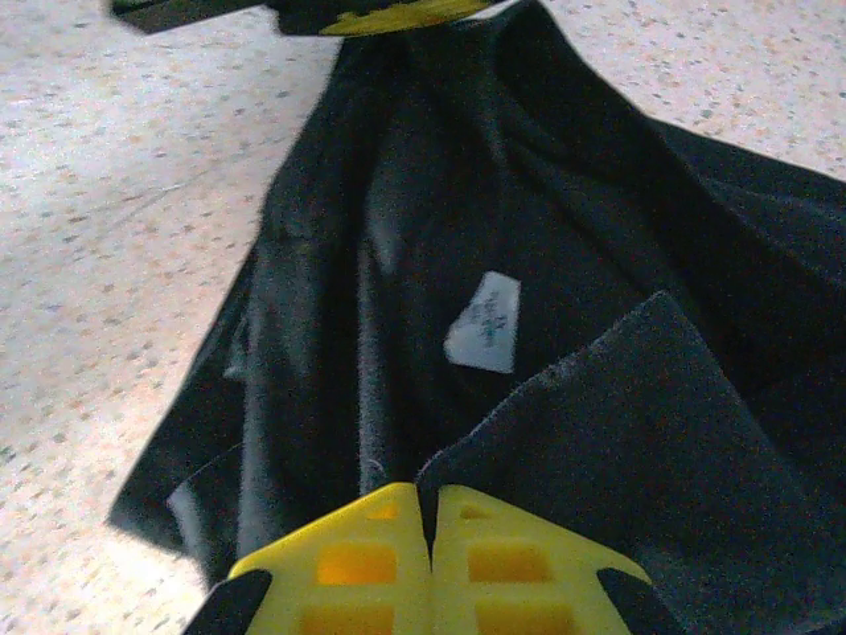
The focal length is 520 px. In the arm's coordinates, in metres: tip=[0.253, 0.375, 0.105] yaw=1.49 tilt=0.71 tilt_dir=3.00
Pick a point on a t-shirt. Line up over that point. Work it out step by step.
T-shirt: pixel (397, 199)
Spot straight below the gripper: (419, 486)
Gap right in the image ≈ -0.008 m
Gap up in the image ≈ 0.096 m
Image right, in the arm's axes = (cos(yaw), sin(yaw)) = (cos(1.49), sin(1.49)) = (0.081, 0.997)
Image up, in the arm's axes = (-sin(yaw), cos(yaw)) = (-0.997, 0.081)
Move = gap right · image right + gap up · image up = -0.008 · (0.081, 0.997) + 0.096 · (-0.997, 0.081) = (-0.096, 0.000) m
Goal = tip + move = (0.253, 0.375) + (-0.096, 0.000) = (0.157, 0.375) m
Length of the move = √((-0.096)² + 0.000²) = 0.096 m
Lined up already (within 0.02 m)? 0.096 ≥ 0.02, so no
